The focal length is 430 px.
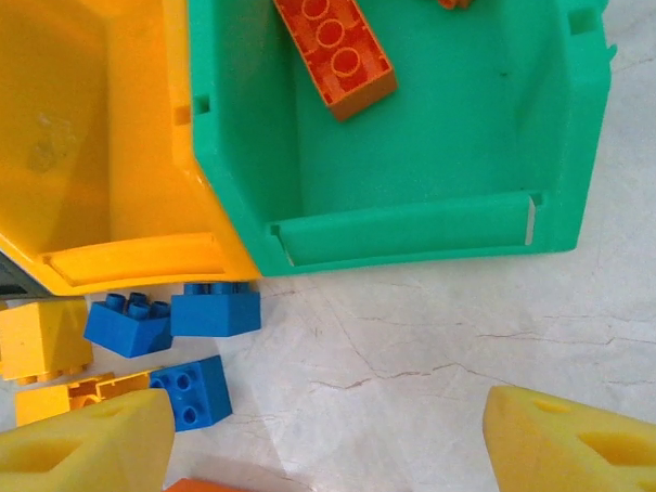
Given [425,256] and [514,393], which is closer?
[514,393]

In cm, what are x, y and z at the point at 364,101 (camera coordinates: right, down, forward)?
(1.7, -6.6, 19.4)

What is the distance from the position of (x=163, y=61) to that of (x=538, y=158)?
8.09 inches

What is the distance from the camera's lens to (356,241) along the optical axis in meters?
0.162

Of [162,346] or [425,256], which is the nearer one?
[425,256]

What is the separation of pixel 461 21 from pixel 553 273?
119 millimetres

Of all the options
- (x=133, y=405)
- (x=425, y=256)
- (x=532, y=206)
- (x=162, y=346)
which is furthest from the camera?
(x=162, y=346)

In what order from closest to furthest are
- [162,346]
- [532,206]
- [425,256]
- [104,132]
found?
1. [532,206]
2. [425,256]
3. [162,346]
4. [104,132]

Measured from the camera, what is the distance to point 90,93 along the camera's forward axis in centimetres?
23.7

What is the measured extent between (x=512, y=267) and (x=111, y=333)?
191 millimetres

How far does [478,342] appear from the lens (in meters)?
0.185

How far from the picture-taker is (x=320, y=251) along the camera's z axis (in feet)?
0.547

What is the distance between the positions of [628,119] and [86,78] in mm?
268

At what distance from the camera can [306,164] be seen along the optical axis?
0.683ft

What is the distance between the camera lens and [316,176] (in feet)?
0.678

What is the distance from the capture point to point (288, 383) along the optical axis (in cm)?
21.0

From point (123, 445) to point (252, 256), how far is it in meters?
0.105

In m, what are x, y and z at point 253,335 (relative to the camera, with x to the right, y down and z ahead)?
(-0.038, 0.046, 0.218)

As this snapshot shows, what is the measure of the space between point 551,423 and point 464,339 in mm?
118

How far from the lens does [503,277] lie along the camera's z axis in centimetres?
18.3

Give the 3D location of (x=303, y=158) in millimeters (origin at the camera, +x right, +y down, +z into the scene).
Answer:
(-12, -43, 209)

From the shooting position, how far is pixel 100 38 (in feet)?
0.817

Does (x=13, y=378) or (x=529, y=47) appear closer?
(x=529, y=47)
